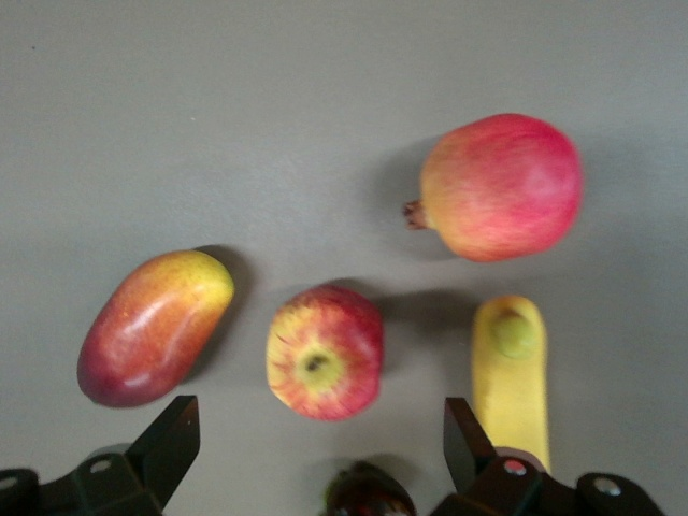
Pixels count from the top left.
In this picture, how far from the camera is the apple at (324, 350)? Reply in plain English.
Close to 21.6 cm.
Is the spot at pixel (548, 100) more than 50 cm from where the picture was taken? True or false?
false
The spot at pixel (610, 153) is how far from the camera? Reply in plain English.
It's about 23.9 cm away.
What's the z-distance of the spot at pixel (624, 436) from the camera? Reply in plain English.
Maybe 26.1 cm.
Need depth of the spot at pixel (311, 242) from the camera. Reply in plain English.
Looks like 27.0 cm.
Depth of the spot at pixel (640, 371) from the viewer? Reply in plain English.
Estimated at 25.4 cm.
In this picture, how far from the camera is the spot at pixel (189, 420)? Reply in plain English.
It's roughly 14.4 cm from the lens.
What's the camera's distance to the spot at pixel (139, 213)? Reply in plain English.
28.3 cm or so.
